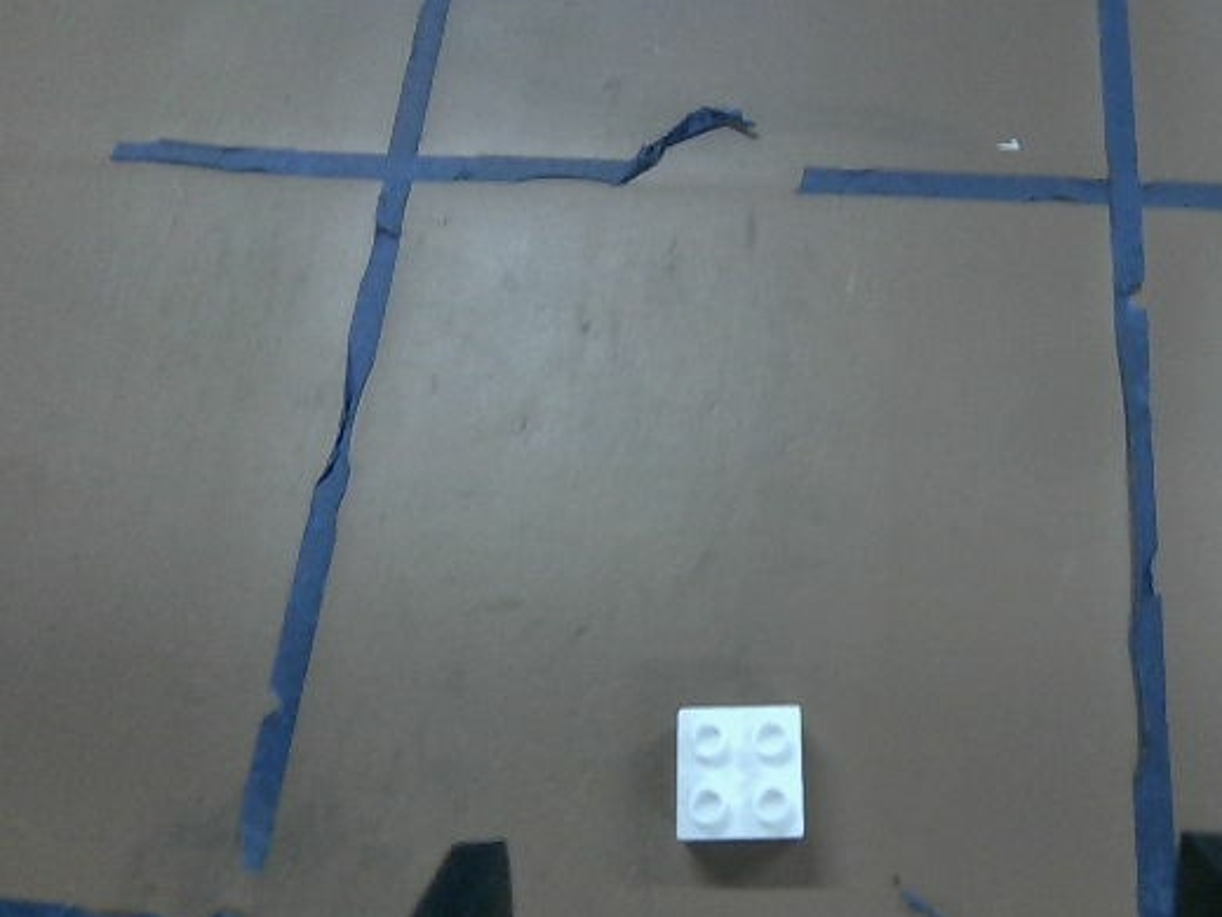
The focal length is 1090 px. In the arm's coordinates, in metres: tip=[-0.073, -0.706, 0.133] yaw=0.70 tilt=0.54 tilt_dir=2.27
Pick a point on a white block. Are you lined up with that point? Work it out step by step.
White block: at (739, 751)
Spot straight below the gripper: (811, 908)
Error right in the picture ~ -0.018 m
Error up in the picture ~ 0.036 m
Picture right, in the arm's axes = (cos(yaw), sin(yaw)) = (cos(0.70), sin(0.70)) = (0.765, 0.644)
Picture up, in the arm's axes = (-sin(yaw), cos(yaw)) = (-0.644, 0.765)
Move = error right * picture right + error up * picture up = -0.018 * (0.765, 0.644) + 0.036 * (-0.644, 0.765) = (-0.037, 0.016) m
New position = tip + move = (-0.073, -0.706) + (-0.037, 0.016) = (-0.110, -0.690) m
Distance to move = sqrt((-0.037)**2 + 0.016**2) = 0.040 m
Lined up (within 0.02 m)? 0.040 >= 0.02, so no
